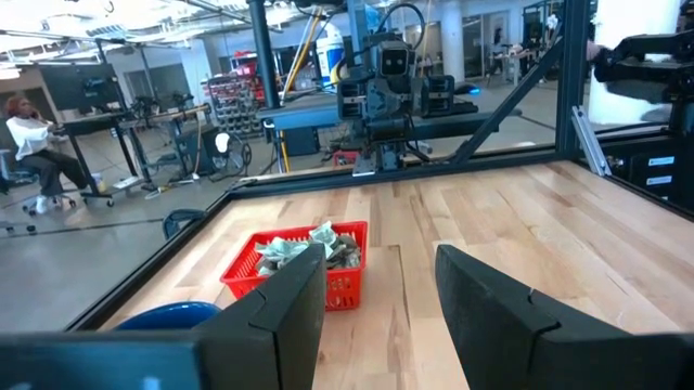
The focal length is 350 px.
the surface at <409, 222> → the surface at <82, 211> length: 3.34 meters
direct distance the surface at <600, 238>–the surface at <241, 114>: 3.62 meters
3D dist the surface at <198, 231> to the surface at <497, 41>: 3.31 meters
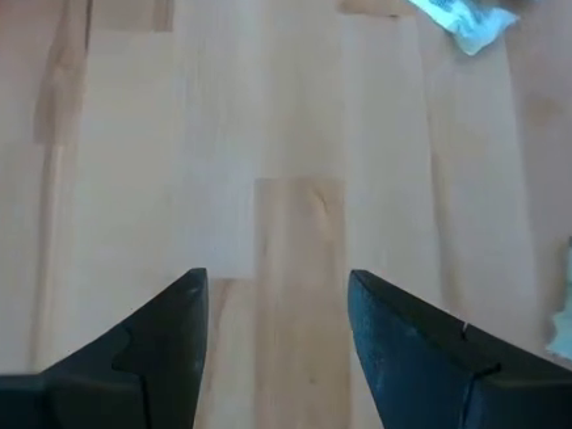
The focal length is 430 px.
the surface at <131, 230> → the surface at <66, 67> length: 0.09 meters
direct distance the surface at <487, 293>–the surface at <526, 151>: 0.07 meters
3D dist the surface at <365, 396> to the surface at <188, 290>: 0.13 meters
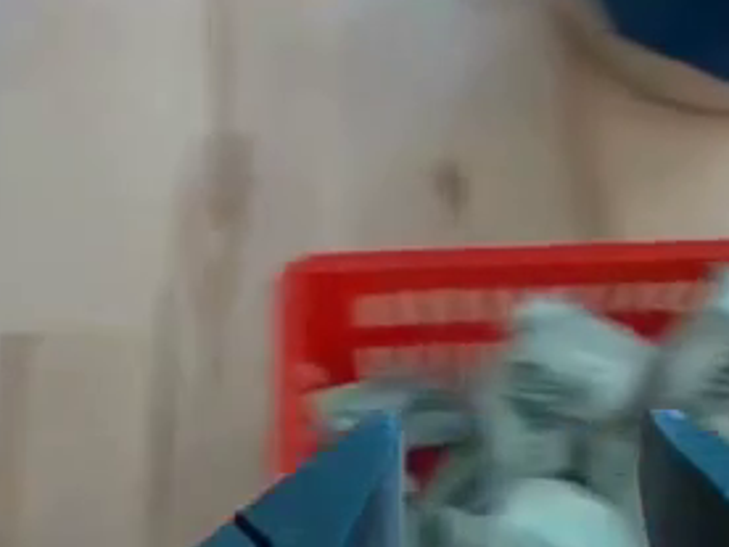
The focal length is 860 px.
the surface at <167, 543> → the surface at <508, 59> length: 0.18 meters
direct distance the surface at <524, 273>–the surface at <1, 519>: 0.14 meters
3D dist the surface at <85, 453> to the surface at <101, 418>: 0.01 meters
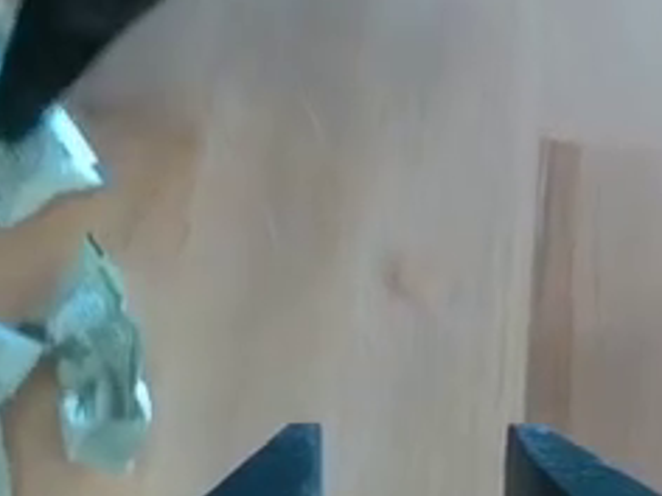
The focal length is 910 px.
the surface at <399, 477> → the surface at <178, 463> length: 0.05 meters
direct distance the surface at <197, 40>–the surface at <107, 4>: 0.04 meters
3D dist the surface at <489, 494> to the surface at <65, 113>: 0.14 meters
